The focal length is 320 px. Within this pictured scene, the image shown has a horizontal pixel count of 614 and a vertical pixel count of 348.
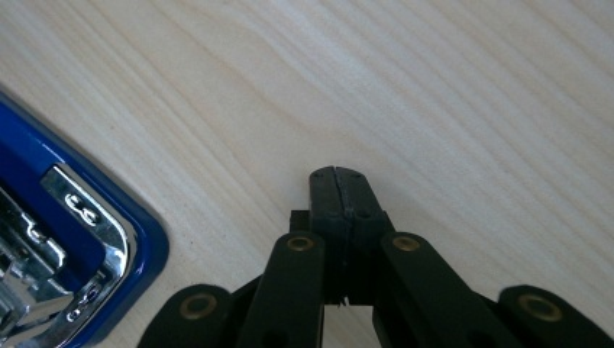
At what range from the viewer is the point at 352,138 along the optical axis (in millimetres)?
122

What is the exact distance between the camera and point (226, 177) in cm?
12.3

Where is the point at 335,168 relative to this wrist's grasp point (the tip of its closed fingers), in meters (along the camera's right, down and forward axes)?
(0.002, -0.008, 0.007)

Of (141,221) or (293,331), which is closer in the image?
(293,331)

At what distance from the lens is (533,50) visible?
0.123m

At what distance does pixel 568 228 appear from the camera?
0.115m

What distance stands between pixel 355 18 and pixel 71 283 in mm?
143

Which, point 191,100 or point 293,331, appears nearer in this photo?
point 293,331

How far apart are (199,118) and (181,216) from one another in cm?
3.9

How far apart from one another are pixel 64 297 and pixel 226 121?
0.267ft

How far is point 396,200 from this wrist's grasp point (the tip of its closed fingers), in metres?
0.026

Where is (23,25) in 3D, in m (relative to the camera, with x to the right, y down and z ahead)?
(-0.120, -0.063, 0.134)

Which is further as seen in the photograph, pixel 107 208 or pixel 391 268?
pixel 107 208

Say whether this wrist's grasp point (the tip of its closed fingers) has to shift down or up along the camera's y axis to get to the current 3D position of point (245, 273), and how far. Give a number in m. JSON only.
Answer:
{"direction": "down", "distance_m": 0.031}

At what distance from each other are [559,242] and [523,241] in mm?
13

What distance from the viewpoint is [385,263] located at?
0.222 feet

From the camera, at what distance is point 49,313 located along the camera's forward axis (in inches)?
4.09

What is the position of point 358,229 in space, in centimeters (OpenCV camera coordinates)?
(1.2, 1.3, 7.5)

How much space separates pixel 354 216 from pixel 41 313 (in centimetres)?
10.5

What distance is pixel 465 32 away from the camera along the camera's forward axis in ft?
0.408

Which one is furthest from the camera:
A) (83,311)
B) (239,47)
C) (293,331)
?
(239,47)

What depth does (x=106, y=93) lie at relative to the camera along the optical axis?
0.422 feet

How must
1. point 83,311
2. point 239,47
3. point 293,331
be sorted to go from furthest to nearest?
point 239,47
point 83,311
point 293,331

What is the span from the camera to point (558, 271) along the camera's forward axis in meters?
0.114

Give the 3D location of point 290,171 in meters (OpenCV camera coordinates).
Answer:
(-0.006, -0.001, 0.122)

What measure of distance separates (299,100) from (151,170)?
6.5 cm

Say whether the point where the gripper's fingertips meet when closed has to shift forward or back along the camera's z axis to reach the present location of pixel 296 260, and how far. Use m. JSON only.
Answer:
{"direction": "back", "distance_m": 0.047}
